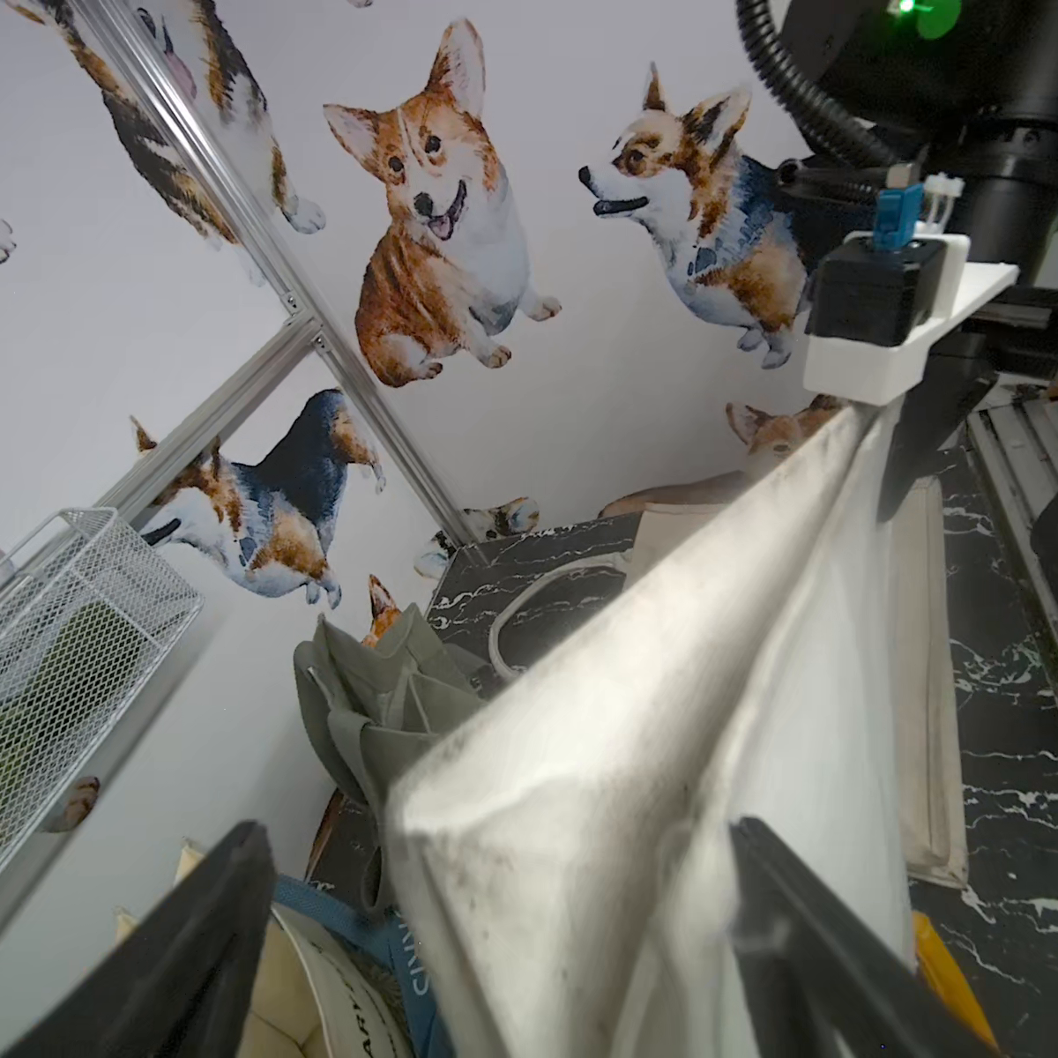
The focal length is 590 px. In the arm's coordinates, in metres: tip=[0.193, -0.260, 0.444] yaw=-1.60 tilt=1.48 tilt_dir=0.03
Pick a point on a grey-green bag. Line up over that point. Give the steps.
Grey-green bag: pixel (388, 696)
Going straight down, the gripper lands at: (516, 865)
Gap right in the picture: about -0.218 m
Gap up in the picture: about 0.277 m
Picture right, in the arm's axes = (cos(yaw), sin(yaw)) = (cos(-1.60), sin(-1.60)) = (-0.029, -1.000)
Picture up, in the arm's axes = (-sin(yaw), cos(yaw)) = (1.000, -0.029)
Move = gap right * picture right + gap up * picture up = -0.218 * (-0.029, -1.000) + 0.277 * (1.000, -0.029) = (0.283, 0.210) m
New position = tip + move = (0.193, -0.260) + (0.283, 0.210) = (0.476, -0.050) m
Length of the move = sqrt(0.283^2 + 0.210^2) = 0.352 m
Lined up before the move (within 0.02 m)? 0.352 >= 0.02, so no
